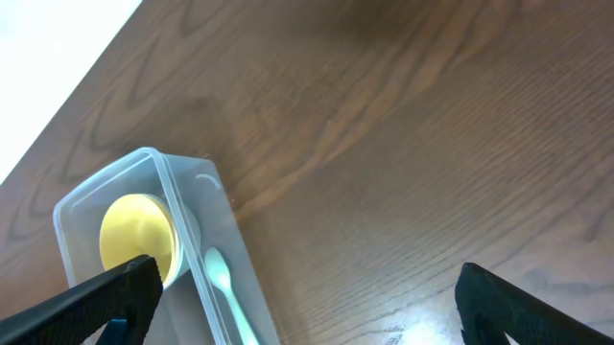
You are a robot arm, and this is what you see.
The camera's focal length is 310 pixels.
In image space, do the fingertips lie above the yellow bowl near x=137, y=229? no
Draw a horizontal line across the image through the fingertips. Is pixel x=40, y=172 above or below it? above
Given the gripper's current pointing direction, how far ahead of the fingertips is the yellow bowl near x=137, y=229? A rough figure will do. roughly 23 centimeters
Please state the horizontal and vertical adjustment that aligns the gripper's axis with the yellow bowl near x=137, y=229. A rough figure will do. 20 centimeters to the left / 14 centimeters down
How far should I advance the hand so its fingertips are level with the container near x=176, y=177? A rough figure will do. roughly 20 centimeters
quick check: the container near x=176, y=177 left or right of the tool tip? left
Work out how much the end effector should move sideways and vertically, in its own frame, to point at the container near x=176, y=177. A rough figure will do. 13 centimeters to the left / 6 centimeters down
